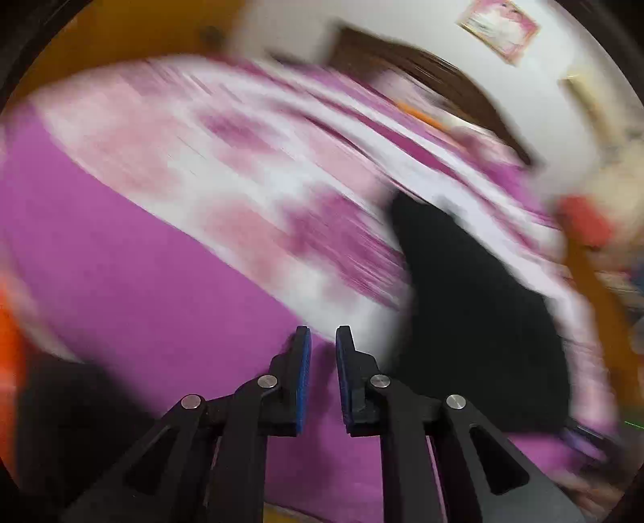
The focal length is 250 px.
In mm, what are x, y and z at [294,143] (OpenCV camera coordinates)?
(-29, -132, 232)

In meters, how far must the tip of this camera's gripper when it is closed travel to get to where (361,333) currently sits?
0.023

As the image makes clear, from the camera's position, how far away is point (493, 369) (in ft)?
0.530

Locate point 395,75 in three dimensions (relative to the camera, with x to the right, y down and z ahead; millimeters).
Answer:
(543, -1445, 1356)

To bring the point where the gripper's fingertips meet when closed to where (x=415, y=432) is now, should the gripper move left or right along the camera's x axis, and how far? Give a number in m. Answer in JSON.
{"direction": "right", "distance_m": 0.026}

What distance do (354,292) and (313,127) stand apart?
25.6cm

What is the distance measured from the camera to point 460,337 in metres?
0.166

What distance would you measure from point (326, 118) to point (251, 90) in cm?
14.5

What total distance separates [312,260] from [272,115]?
0.775 ft

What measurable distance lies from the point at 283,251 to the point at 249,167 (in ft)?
0.266

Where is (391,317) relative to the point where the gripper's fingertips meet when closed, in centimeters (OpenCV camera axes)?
(4.3, -0.5, 1.8)

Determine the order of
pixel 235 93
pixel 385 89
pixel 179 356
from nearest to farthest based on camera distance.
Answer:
pixel 179 356 → pixel 235 93 → pixel 385 89

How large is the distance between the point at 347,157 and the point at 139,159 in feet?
0.734

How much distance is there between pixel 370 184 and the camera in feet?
0.818

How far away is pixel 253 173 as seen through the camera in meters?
0.168

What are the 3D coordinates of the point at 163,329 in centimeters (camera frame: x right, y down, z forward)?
(-7.4, 2.8, 9.6)

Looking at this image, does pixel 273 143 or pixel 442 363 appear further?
pixel 273 143

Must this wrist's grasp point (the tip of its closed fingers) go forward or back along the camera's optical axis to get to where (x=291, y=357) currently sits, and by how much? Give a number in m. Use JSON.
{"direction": "back", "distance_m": 0.036}

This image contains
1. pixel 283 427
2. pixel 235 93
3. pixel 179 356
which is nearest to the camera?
pixel 283 427

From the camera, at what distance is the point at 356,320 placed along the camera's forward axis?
0.137 m

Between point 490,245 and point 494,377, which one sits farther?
point 490,245

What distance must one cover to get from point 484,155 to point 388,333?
1.190 metres

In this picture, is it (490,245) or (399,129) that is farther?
(399,129)

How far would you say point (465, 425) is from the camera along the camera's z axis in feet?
0.172

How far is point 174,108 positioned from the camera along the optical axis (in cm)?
19.6

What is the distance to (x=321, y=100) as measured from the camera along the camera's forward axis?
48.0 centimetres

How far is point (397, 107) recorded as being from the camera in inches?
46.53
